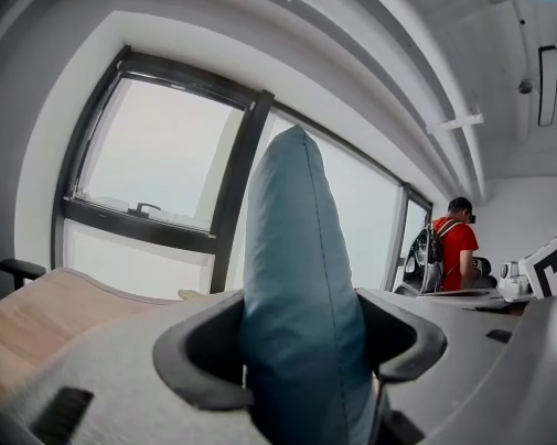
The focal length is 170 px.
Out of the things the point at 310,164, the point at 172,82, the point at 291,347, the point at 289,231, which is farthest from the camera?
the point at 172,82

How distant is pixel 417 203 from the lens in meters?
1.676

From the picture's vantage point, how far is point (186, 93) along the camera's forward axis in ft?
2.369

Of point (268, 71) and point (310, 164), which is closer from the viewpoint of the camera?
point (310, 164)

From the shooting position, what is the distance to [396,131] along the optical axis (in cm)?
93.7

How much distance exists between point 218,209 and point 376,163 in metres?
1.341

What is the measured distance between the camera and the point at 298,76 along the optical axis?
0.639m

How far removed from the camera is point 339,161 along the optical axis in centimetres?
118.6

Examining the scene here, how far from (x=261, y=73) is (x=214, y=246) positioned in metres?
0.925

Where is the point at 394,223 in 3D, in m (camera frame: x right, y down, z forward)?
(1.253, 0.024, 1.550)

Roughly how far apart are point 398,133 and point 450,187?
5.495 feet

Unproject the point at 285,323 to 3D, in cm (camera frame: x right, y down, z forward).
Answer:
(0.2, 4.8, 7.4)

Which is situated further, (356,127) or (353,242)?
(353,242)

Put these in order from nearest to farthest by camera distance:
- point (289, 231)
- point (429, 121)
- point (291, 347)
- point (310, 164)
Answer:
point (291, 347)
point (289, 231)
point (310, 164)
point (429, 121)

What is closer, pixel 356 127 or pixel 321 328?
pixel 321 328

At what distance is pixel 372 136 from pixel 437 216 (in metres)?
1.914

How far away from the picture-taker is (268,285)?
8.5cm

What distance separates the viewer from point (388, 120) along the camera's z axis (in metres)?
0.892

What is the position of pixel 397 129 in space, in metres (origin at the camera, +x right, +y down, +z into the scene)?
(0.882, -0.699, 0.940)

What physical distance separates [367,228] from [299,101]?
118.4 cm

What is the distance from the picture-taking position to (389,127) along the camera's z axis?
89.8 centimetres

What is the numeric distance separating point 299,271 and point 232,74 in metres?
1.092

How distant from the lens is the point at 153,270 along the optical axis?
770 mm
